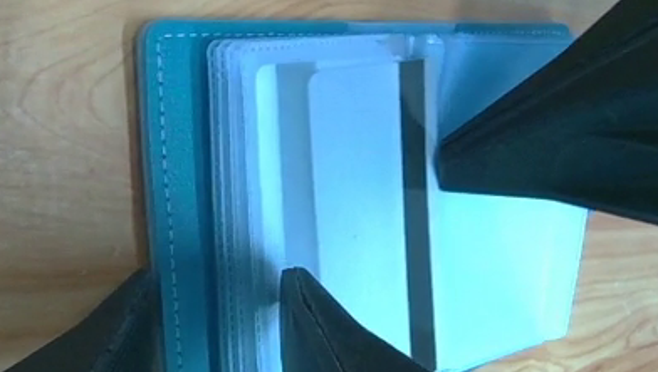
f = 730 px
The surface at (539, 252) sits 235 millimetres from the camera.
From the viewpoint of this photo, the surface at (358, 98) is 171 millimetres away.
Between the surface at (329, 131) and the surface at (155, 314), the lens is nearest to the surface at (155, 314).
